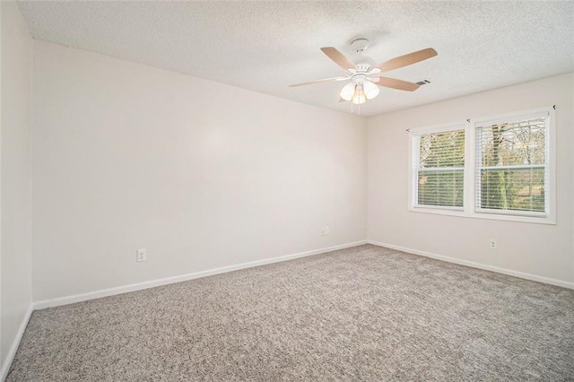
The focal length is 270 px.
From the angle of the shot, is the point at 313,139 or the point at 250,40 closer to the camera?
the point at 250,40

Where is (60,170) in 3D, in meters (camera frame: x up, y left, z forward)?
(0.19, 2.12, 2.53)

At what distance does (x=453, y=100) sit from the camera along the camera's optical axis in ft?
13.3

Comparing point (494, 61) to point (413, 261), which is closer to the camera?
point (494, 61)

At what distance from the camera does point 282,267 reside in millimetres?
3756

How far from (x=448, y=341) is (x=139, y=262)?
297 centimetres

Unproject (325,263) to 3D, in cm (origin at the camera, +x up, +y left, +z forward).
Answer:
(-106, -56, 399)

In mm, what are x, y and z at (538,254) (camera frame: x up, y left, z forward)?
(-773, -3077, 3309)

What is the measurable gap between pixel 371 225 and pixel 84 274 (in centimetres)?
445

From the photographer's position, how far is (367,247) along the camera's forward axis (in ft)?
16.1

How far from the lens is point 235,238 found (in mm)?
3635

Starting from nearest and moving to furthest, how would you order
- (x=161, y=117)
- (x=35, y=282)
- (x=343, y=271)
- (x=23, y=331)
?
(x=23, y=331) → (x=35, y=282) → (x=161, y=117) → (x=343, y=271)

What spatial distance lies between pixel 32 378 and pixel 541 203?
5074 mm

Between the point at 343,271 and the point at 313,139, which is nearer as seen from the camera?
the point at 343,271

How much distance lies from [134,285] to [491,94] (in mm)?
5045

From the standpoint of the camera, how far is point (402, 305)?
2.60 meters

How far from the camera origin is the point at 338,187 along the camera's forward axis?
4.84 m

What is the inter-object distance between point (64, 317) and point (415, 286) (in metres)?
3.45

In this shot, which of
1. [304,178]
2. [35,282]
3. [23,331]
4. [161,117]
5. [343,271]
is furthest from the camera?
[304,178]

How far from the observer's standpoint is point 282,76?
3238mm

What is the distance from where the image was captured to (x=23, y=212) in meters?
2.17

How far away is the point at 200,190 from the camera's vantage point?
131 inches

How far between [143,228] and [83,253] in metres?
0.56
